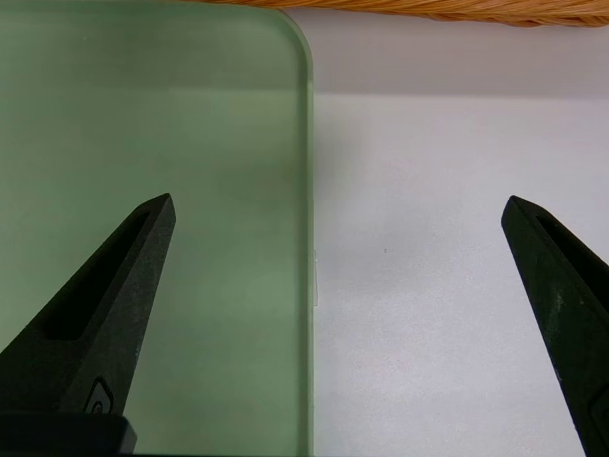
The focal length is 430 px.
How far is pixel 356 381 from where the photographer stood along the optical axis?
241 mm

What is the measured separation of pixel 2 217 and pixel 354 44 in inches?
8.37

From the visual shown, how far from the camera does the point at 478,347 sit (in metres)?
0.25

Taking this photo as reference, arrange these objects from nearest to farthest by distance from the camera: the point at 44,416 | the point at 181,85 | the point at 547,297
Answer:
the point at 44,416 → the point at 547,297 → the point at 181,85

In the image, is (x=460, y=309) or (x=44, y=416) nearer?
(x=44, y=416)

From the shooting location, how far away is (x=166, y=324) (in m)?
0.23

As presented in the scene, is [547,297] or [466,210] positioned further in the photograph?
[466,210]

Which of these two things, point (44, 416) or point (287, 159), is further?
point (287, 159)

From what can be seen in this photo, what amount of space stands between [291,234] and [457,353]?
116 mm

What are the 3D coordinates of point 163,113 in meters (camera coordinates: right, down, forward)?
(-0.076, -0.062, 0.230)

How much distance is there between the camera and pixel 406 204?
0.800 ft

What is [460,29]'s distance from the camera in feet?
0.81

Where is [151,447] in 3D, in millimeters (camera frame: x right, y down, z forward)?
(-83, 118, 231)

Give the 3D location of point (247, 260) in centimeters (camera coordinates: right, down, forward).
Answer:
(-3.1, 1.7, 23.4)

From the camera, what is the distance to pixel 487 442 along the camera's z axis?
0.25 m

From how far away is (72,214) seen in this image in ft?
0.74

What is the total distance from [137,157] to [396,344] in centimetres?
17.6

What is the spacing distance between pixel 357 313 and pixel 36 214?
181 millimetres

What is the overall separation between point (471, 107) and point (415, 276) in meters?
0.10

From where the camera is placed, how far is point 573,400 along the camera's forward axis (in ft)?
0.28

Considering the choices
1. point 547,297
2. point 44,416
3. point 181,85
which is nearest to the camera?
point 44,416

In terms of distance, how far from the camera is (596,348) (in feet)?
0.26

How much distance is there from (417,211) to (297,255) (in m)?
0.07
